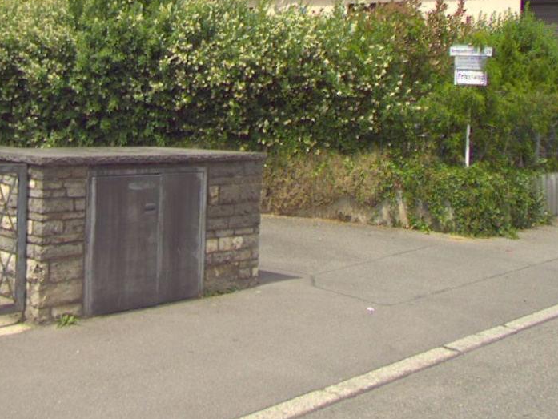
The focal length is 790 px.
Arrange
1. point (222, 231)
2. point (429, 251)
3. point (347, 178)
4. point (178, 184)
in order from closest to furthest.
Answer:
point (178, 184)
point (222, 231)
point (429, 251)
point (347, 178)

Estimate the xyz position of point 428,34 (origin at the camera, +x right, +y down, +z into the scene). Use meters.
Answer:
(1.96, -2.27, 11.19)

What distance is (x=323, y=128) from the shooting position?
10783 millimetres

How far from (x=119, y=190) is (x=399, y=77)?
575 centimetres

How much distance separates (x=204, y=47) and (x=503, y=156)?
404 centimetres

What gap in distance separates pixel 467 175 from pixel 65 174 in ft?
21.0

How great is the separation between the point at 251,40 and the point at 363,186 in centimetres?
231

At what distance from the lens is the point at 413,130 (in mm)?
10768

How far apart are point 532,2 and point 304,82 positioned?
6.82m

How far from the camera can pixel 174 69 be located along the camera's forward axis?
10.9 metres

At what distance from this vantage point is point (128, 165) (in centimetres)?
584

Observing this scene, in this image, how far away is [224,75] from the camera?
10484 millimetres

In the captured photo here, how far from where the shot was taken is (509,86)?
449 inches

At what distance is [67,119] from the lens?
11479 millimetres

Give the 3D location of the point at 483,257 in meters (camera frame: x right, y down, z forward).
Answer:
(2.02, 0.44, 8.94)

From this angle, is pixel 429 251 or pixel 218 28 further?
pixel 218 28

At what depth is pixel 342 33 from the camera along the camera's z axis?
35.9 ft

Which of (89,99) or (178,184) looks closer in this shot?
(178,184)

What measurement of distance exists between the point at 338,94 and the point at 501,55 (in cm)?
271

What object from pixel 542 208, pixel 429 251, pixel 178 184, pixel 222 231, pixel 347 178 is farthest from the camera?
pixel 542 208

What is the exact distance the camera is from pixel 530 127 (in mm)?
11895

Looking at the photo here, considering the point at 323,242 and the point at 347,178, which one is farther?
the point at 347,178

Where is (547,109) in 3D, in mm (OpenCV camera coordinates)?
(3594, -1368, 11952)
